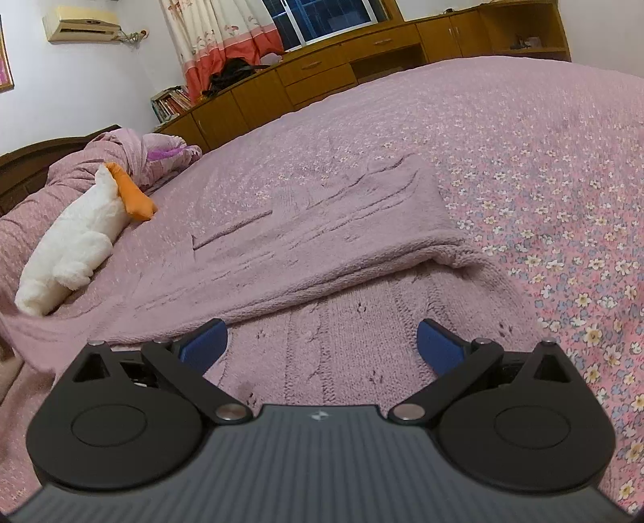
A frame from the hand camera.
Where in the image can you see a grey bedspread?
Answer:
not found
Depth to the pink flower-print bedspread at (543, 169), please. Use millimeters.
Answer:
208
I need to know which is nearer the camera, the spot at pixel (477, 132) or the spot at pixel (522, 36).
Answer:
spot at pixel (477, 132)
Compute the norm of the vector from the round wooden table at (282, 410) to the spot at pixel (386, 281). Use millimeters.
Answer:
not in frame
